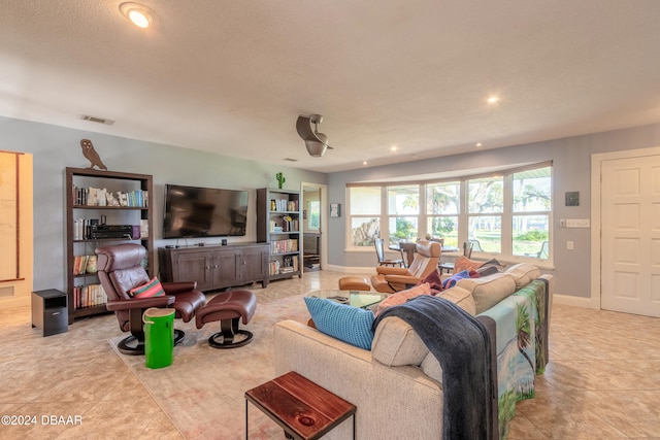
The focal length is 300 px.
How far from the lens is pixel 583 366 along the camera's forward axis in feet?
8.18

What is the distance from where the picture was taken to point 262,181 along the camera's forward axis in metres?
6.03

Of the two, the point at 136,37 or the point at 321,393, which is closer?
the point at 321,393

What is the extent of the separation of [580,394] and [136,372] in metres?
3.32

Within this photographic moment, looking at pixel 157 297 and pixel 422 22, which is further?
pixel 157 297

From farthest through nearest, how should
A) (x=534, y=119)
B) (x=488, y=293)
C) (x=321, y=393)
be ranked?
1. (x=534, y=119)
2. (x=488, y=293)
3. (x=321, y=393)

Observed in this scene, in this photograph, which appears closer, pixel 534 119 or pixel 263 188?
pixel 534 119

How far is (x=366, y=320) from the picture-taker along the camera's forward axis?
1.40m

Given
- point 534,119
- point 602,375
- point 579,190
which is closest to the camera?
point 602,375

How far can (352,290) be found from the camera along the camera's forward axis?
12.2ft

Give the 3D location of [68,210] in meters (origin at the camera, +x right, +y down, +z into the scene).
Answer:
(-3.09, -0.11, 3.54)

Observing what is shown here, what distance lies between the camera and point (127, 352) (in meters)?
2.70

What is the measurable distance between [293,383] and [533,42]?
101 inches

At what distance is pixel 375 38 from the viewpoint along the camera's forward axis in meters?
1.96

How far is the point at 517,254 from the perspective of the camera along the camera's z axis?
5094 mm

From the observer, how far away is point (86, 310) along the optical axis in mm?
3625

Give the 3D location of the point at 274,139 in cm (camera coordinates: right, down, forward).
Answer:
(-80, -117, 436)

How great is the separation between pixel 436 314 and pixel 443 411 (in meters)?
0.34

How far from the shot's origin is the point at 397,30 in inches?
73.9

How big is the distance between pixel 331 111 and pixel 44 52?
7.63 ft

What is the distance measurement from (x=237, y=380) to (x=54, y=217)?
3.42m

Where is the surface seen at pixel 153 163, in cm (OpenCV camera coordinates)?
(-271, -87, 457)

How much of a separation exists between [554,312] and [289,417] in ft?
13.8
